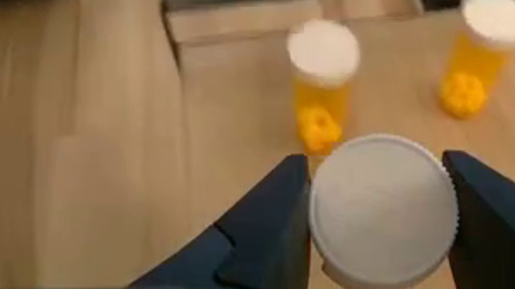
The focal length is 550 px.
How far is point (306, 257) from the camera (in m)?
0.092
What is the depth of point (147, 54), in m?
0.457
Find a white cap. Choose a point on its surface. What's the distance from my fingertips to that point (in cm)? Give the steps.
Where the fingertips would meet: pixel (381, 175), depth ≈ 10.9 cm
White cap: pixel (382, 196), depth ≈ 9.2 cm
Forward = object depth − fingertip depth = 9.2 − 10.9 = -1.7 cm
Right of the fingertips ≈ -0.1 cm
Down from the fingertips ≈ 0.1 cm
Straight-line distance = √(forward² + right² + down²) = √((-1.7)² + (-0.1)² + 0.1²) = 1.7 cm
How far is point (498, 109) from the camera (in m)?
0.261
